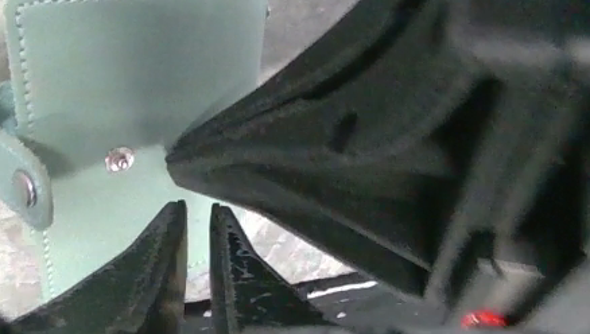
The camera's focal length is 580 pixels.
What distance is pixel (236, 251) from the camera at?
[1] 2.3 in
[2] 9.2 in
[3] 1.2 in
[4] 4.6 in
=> [4]
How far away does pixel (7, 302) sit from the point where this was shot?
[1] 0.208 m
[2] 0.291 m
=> [1]
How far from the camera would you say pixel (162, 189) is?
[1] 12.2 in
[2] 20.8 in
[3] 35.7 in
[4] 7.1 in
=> [4]
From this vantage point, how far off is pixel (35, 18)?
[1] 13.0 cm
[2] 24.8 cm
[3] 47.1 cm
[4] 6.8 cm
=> [1]
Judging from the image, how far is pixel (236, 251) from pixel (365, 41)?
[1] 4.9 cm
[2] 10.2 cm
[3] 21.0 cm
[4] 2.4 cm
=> [1]
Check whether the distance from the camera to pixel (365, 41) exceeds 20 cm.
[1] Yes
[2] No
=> [2]
